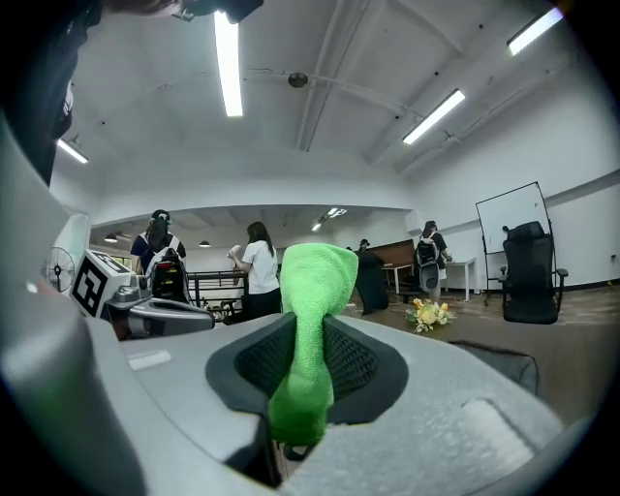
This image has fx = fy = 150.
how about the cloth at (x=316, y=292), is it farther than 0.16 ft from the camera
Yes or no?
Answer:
Yes
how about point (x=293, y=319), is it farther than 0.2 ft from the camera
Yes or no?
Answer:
Yes
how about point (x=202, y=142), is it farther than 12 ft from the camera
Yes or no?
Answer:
No
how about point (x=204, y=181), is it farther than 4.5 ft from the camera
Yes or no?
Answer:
Yes
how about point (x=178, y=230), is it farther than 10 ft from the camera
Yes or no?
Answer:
Yes
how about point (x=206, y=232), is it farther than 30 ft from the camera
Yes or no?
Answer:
No
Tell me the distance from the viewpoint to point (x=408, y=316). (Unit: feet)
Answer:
Around 1.9 ft
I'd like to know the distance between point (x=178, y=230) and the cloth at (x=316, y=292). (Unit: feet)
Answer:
Around 22.6 ft
